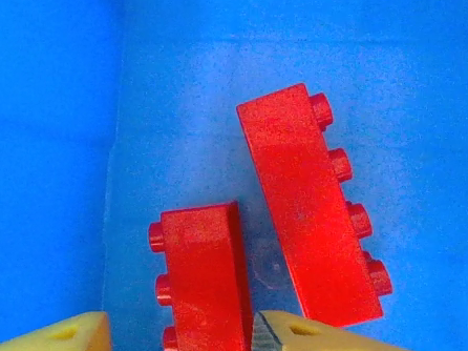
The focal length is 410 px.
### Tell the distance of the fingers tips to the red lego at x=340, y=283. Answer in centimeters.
Roughly 4 centimeters

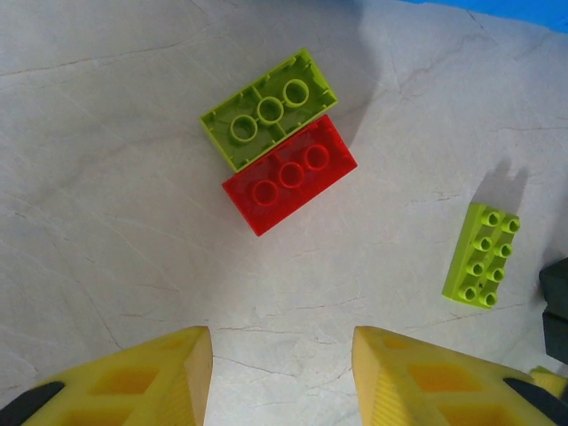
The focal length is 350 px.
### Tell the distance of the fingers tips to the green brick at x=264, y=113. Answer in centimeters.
Roughly 12 centimeters

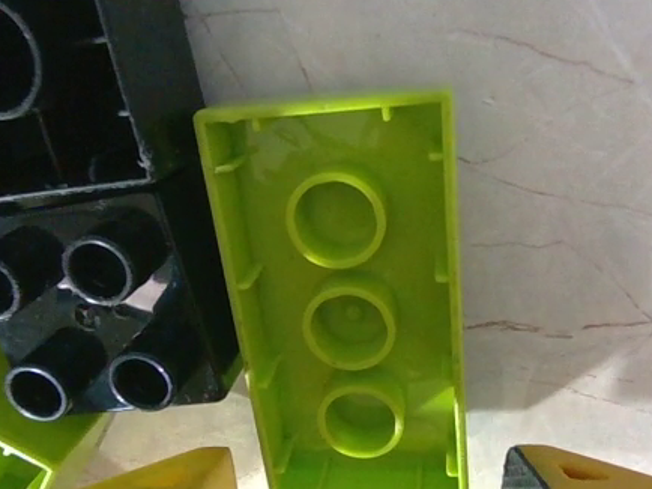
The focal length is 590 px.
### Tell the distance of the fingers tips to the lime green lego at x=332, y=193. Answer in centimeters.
Roughly 5 centimeters

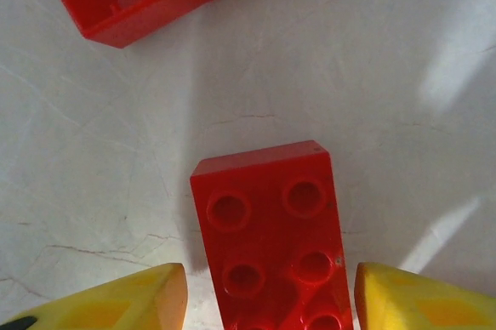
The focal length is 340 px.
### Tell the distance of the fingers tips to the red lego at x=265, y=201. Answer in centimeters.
Roughly 3 centimeters

